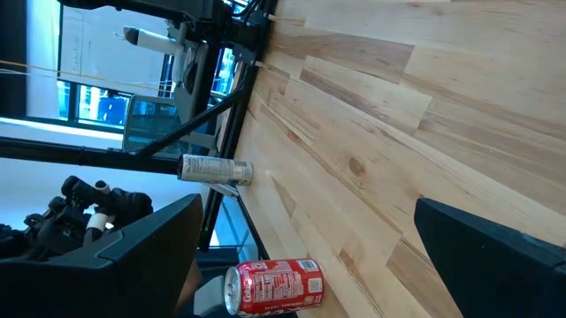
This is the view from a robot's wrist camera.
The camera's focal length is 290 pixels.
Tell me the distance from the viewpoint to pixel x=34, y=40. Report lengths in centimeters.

Approx. 243.3 cm

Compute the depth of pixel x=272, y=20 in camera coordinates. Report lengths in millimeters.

Approx. 669 mm

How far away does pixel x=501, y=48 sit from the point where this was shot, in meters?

Approx. 0.231 m

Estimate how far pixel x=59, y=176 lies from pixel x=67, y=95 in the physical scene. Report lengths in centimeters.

Approx. 81.7 cm

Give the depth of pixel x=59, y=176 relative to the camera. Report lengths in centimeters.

Approx. 287.1 cm

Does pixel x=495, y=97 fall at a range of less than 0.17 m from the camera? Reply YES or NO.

NO

